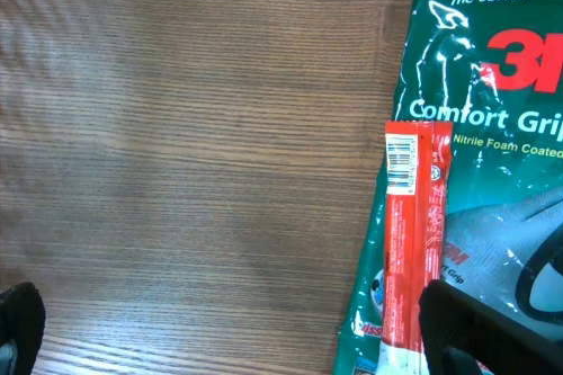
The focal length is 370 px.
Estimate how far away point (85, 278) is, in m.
0.233
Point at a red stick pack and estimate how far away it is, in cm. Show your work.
Position in the image: (417, 139)
Opposite edges: (385, 247), (442, 249)
Size in the image = √((442 − 385)² + (249 − 247)²) = 57 px
True size ≈ 2.9 cm
Distance from the camera = focal length × true size ÷ size in the image = 370 × 2.9 ÷ 57 = 18.8 cm
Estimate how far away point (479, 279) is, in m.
0.189
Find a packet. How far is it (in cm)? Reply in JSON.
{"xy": [497, 67], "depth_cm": 18.1}
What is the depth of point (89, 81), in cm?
22.5
